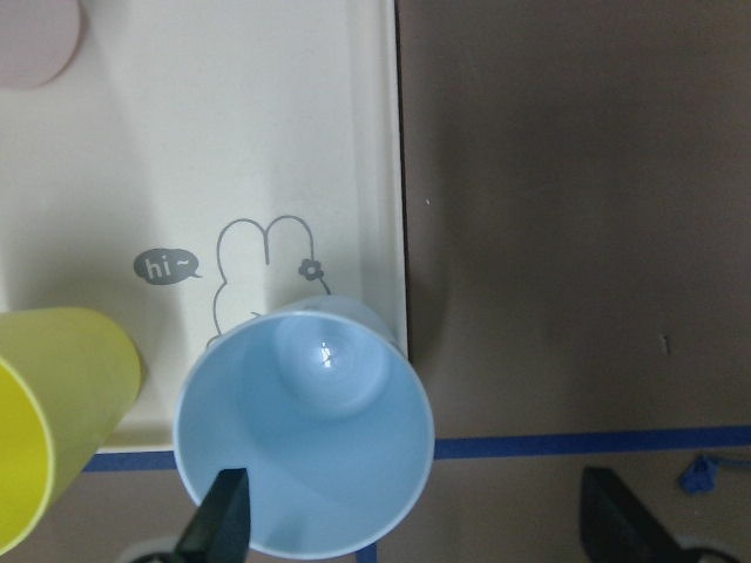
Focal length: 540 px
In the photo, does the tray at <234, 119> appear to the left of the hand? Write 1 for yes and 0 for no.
1
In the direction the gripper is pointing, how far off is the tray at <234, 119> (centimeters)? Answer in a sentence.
I'd say 8.0 cm.
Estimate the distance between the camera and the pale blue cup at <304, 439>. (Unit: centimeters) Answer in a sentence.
That's 22.0 cm.
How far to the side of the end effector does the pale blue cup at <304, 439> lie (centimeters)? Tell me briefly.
Best guess: 4.3 cm to the left.
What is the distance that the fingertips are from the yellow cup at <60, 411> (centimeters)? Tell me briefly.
Something like 11.3 cm.
